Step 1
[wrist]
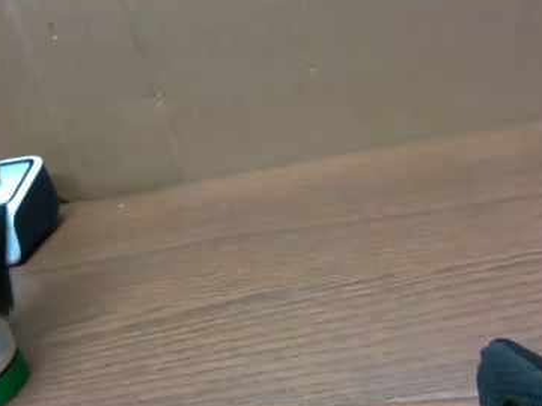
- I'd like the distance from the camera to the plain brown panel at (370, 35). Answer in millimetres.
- Around 551 mm.
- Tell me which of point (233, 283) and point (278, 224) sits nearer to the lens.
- The nearer one is point (233, 283).
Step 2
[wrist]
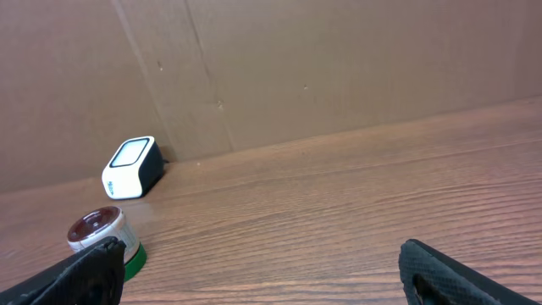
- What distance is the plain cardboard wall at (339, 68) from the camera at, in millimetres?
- It's roughly 552 mm from the lens.
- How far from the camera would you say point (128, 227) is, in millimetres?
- I'd estimate 362 mm.
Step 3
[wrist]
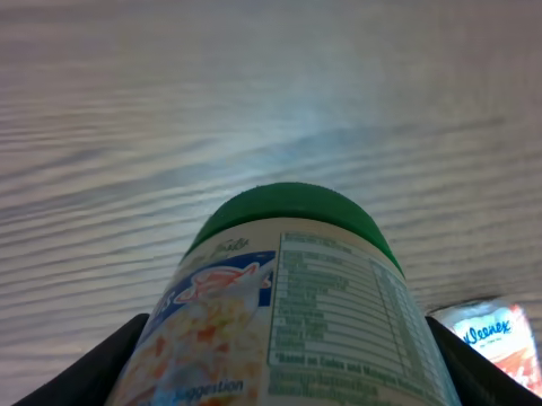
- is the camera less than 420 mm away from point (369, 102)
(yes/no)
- Yes
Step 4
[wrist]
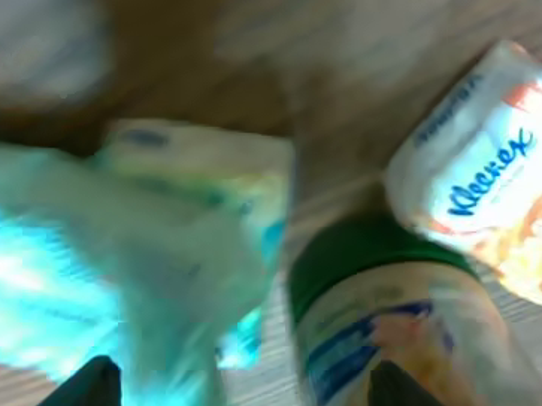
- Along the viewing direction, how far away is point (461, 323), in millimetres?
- 128 mm.
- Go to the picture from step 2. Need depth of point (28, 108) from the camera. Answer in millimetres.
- Around 664 mm.
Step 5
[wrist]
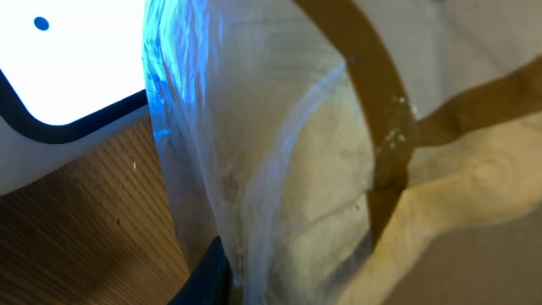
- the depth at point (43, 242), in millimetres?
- Estimated at 156 mm.
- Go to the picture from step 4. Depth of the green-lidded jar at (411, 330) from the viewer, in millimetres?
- It's 126 mm away.
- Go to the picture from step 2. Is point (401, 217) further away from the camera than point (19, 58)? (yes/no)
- No
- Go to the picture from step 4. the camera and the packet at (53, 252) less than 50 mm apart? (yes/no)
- No
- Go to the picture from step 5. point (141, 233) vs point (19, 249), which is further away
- Probably point (141, 233).
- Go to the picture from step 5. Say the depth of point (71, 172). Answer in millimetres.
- Looks like 170 mm.
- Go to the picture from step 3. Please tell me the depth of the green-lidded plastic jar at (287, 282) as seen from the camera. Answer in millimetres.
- The depth is 69 mm.
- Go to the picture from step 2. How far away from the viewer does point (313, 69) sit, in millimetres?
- Maybe 557 mm.
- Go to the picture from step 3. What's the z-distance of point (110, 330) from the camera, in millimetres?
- I'd estimate 238 mm.
